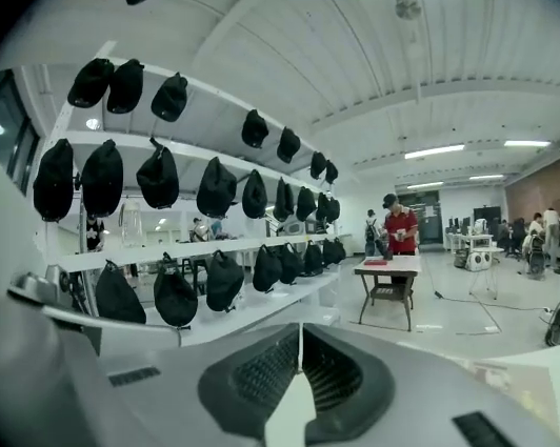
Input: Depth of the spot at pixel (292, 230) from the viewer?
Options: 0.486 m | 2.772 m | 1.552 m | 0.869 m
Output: 1.552 m
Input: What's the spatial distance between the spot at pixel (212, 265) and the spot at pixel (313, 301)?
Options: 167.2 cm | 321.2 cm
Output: 167.2 cm
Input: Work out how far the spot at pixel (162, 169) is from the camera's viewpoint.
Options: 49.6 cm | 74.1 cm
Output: 49.6 cm
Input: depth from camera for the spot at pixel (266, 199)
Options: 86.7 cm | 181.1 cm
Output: 86.7 cm
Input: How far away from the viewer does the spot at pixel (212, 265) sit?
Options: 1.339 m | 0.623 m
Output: 0.623 m
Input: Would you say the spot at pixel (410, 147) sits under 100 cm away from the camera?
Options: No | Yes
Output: No
